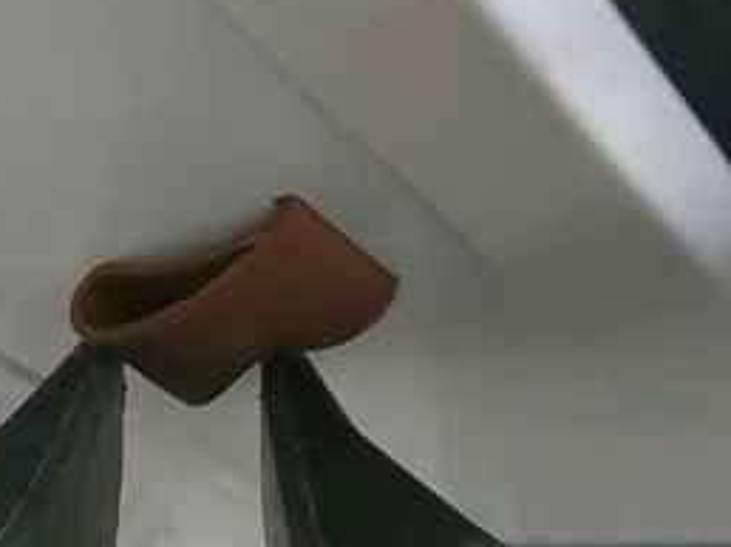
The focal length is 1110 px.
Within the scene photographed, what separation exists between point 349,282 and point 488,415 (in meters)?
0.04

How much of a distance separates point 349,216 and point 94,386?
0.112 ft

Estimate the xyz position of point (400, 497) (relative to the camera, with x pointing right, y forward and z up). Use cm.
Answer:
(0.3, 9.3, -1.8)

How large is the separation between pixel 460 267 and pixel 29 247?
51 millimetres

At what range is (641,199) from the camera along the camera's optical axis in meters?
0.11

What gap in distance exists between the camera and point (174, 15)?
97mm

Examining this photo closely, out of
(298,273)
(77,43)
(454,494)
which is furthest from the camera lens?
(454,494)

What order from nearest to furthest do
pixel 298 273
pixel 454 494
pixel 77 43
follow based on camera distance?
1. pixel 77 43
2. pixel 298 273
3. pixel 454 494

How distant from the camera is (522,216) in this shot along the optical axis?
0.379 ft

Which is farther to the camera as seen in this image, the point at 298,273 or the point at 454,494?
the point at 454,494

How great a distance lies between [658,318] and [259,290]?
0.04 metres

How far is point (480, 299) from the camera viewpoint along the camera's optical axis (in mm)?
130

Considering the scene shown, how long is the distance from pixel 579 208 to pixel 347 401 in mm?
56

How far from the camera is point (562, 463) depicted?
0.17 metres

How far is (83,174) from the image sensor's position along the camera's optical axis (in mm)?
118

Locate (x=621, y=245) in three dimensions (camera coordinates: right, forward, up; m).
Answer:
(0.026, 0.117, 0.003)

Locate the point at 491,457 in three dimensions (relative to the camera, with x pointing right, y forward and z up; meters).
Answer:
(0.018, 0.168, -0.027)

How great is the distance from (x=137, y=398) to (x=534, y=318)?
6.5 cm

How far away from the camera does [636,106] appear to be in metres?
0.11

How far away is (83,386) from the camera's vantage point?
12.1cm

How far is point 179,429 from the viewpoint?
17.5cm

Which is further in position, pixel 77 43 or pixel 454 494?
pixel 454 494
